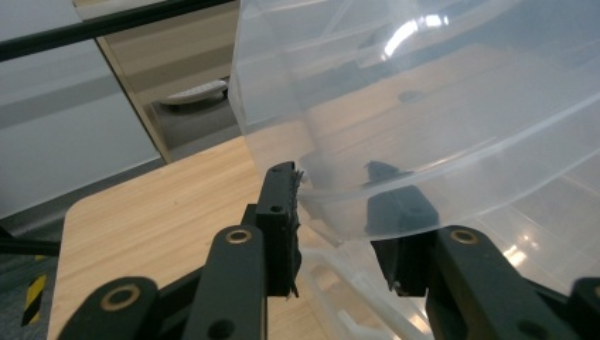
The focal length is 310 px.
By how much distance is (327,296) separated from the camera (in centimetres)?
27.9

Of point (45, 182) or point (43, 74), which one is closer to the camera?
point (43, 74)

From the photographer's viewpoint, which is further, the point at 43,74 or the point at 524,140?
the point at 43,74

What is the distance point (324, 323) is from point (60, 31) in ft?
3.236

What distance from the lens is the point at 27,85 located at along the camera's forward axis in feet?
3.473

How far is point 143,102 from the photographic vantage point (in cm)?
129.2

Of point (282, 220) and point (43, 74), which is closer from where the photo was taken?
point (282, 220)

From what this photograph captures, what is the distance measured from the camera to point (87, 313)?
0.052 meters

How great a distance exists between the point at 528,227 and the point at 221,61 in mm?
1319

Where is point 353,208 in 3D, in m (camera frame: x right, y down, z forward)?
(0.015, 0.011, 0.085)

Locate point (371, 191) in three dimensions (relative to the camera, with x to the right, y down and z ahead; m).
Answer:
(0.019, 0.006, 0.083)

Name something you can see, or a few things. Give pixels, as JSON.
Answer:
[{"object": "raised lid", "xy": [425, 106]}]

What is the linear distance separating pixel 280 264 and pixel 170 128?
6.031 feet

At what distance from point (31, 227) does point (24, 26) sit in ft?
2.655

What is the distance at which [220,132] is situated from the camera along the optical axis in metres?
1.640

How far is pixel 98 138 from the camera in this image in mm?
1257

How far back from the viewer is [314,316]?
0.267m

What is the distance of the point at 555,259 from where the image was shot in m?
0.265
